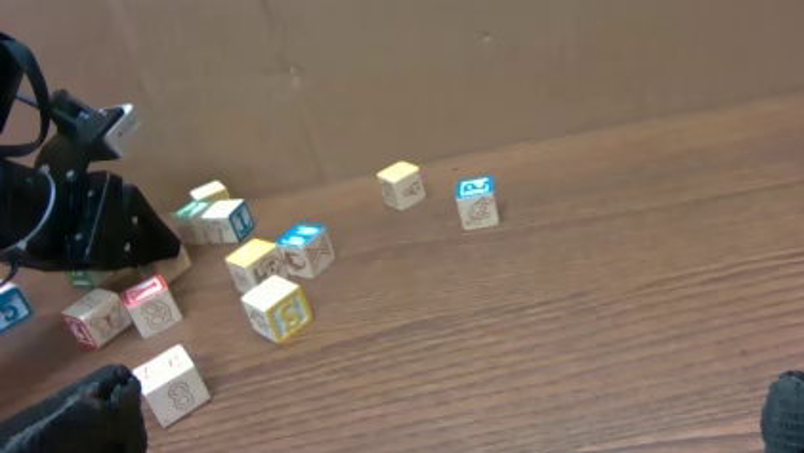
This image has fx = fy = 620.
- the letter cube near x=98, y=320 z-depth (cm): 44.9
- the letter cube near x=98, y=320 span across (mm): 40
